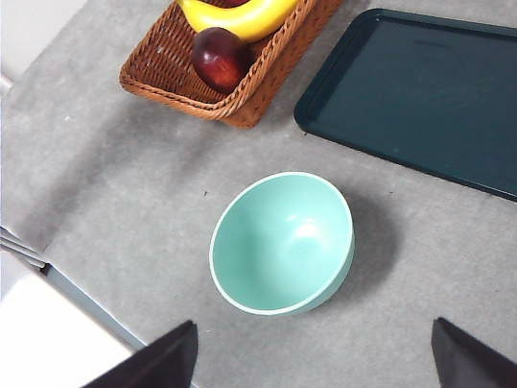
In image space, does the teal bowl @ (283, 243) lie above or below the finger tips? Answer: In the picture, the teal bowl @ (283, 243) is above the finger tips.
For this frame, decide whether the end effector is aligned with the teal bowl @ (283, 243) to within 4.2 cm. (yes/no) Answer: No
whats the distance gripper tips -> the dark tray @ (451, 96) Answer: About 33.4 cm straight-line.
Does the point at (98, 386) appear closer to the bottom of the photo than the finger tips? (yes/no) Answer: Yes.
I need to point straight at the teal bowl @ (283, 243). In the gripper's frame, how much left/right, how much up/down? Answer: Move 2.8 cm to the left and 7.9 cm down.
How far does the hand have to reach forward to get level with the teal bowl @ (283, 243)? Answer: Close to 24.9 cm.
